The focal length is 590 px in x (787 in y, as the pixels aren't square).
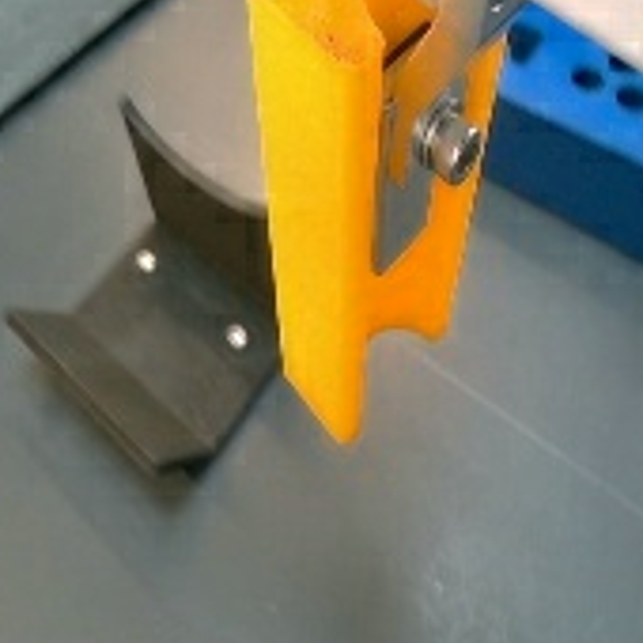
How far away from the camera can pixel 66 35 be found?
0.47 m

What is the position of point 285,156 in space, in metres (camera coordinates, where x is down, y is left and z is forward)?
(-0.026, 0.008, 0.126)

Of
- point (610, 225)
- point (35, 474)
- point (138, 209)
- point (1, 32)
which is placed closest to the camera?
point (35, 474)

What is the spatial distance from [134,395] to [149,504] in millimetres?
43

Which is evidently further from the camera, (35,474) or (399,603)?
(35,474)

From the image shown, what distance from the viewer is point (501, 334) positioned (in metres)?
0.33

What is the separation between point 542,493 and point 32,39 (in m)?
0.44

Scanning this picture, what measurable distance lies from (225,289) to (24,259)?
5.63 inches

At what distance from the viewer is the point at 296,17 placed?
0.10 m

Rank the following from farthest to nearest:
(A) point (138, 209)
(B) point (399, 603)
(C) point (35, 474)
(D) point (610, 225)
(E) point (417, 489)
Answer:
(A) point (138, 209), (D) point (610, 225), (C) point (35, 474), (E) point (417, 489), (B) point (399, 603)

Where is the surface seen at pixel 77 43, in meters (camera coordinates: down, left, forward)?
(-0.170, 0.198, 0.477)

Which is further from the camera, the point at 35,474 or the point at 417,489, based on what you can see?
the point at 35,474

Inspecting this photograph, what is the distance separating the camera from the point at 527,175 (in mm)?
359

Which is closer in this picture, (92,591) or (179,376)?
(92,591)

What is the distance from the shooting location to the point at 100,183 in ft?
1.35

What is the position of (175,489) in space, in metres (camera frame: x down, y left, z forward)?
(0.064, 0.073, 0.298)

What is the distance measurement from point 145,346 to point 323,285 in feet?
0.71

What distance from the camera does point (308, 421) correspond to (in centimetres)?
31.0

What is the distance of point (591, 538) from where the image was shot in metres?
0.27

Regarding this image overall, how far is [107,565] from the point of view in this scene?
283 millimetres

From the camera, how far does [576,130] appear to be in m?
0.32

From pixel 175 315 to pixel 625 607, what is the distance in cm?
25.2

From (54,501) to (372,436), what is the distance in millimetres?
164
